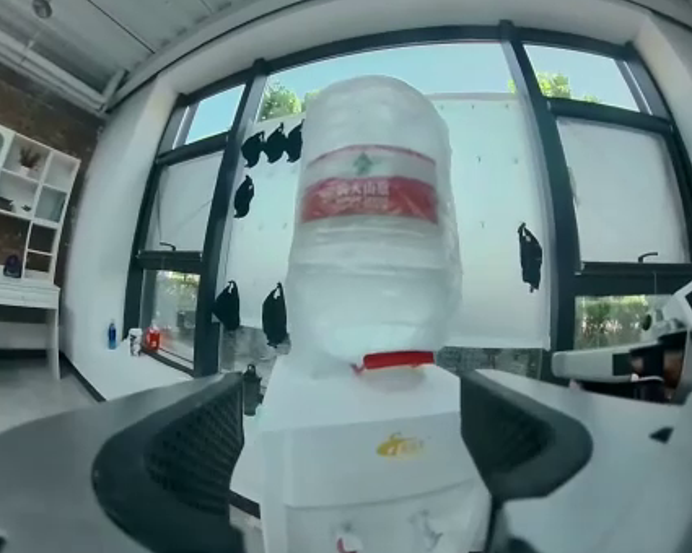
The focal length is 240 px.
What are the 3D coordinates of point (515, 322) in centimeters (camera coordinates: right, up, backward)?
(68.2, -20.2, -87.4)

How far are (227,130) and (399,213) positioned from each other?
1.757 m

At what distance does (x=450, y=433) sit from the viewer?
0.243 meters

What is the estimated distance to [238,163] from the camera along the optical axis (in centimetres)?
134.6

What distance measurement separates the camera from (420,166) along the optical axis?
11.85 inches

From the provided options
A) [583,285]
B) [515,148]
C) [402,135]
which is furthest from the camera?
[515,148]

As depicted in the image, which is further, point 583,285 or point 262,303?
point 262,303

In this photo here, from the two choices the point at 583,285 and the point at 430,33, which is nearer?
the point at 583,285

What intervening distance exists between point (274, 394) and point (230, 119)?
1954 mm

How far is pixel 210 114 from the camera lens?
1630 millimetres

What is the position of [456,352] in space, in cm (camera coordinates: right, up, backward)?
(46.1, -32.6, -96.7)

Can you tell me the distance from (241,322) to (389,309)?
1.200m

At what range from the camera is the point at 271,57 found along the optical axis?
1370 millimetres

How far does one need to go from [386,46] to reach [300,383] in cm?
181.4

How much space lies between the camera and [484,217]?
0.937 metres

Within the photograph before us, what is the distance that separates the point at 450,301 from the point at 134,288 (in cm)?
216.8

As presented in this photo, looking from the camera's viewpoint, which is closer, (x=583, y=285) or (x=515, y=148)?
(x=583, y=285)

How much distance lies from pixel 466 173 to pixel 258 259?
112.3 centimetres

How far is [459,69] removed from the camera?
3.318 ft

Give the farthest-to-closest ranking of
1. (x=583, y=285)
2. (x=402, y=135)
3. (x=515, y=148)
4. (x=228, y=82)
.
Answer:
(x=228, y=82)
(x=515, y=148)
(x=583, y=285)
(x=402, y=135)

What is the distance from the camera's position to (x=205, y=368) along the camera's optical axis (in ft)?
4.131

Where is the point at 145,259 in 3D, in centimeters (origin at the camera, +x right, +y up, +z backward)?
(-148.7, 9.4, -154.7)

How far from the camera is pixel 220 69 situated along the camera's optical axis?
145.0 cm
